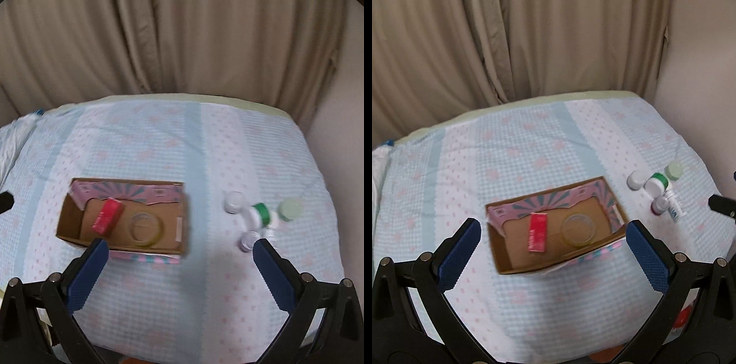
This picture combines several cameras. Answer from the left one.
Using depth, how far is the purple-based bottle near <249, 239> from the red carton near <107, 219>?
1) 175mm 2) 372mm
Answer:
2) 372mm
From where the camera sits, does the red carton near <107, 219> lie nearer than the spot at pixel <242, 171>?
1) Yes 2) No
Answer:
1) Yes
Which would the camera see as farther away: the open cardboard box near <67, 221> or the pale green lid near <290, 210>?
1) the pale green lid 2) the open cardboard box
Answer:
1) the pale green lid
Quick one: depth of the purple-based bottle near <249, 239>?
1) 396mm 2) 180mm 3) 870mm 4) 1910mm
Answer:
1) 396mm
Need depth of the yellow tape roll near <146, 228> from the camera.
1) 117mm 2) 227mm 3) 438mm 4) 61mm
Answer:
3) 438mm
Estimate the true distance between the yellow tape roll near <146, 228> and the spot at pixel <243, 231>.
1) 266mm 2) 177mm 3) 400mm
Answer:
1) 266mm
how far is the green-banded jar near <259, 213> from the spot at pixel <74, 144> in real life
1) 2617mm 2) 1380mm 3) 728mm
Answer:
3) 728mm
